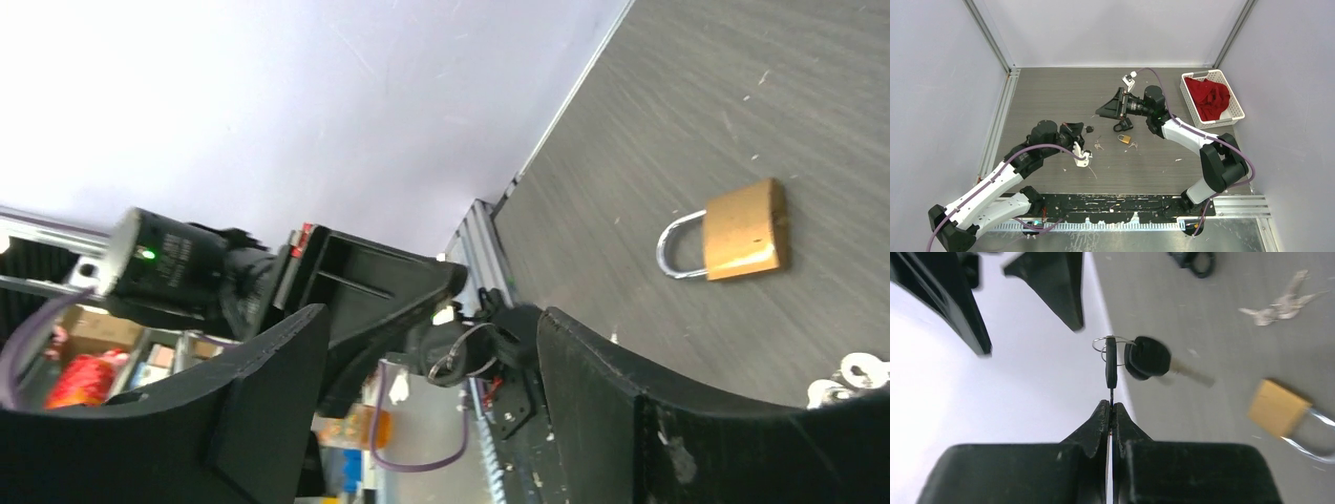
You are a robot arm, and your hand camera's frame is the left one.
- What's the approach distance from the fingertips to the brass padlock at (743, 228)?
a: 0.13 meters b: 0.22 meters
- a
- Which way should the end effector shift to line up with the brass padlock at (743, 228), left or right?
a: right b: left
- a
